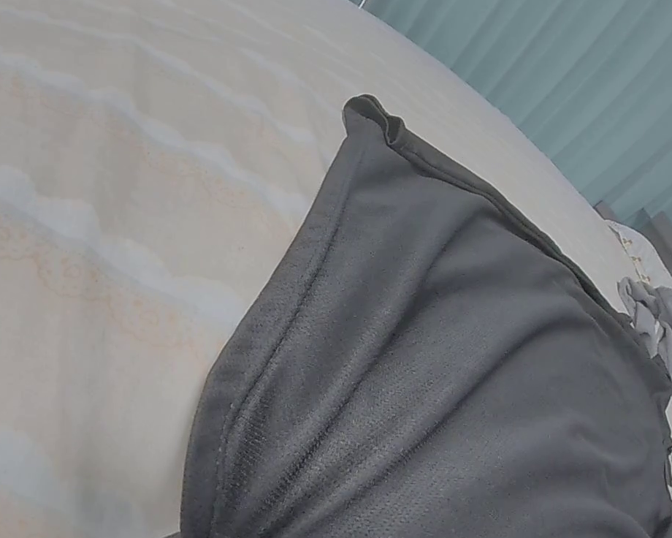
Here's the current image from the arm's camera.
Operator: depth of the spot at (160, 437)
Give it in centimeters.
Robot: The spot at (160, 437) is at a depth of 8.8 cm.
Operator: Find the distance between the spot at (508, 455) and the camera. Give it in centimeters.
Robot: From the viewpoint of this photo, the spot at (508, 455) is 15.9 cm away.
Operator: Estimate the distance between the camera and the spot at (73, 422). Give it in centimeters.
Robot: The z-distance from the camera to the spot at (73, 422) is 7.6 cm.
Operator: Please tell me the depth of the spot at (111, 94) as seen from the camera. Give it in centimeters.
Robot: By my estimate, the spot at (111, 94) is 16.6 cm from the camera.
Operator: Give me the depth of the spot at (59, 204). Give it in centimeters.
Robot: The scene depth at the spot at (59, 204) is 11.0 cm.
Operator: is the camera less than 6 cm away from the spot at (14, 174)
Robot: no
